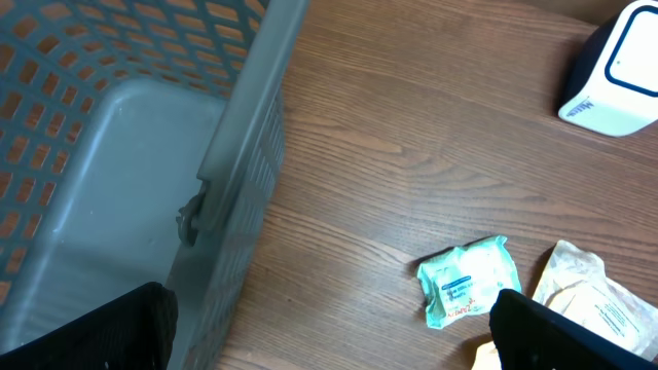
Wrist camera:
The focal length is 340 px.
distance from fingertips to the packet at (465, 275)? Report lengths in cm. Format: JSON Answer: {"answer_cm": 31.6}
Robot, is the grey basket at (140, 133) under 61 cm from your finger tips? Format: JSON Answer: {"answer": true}
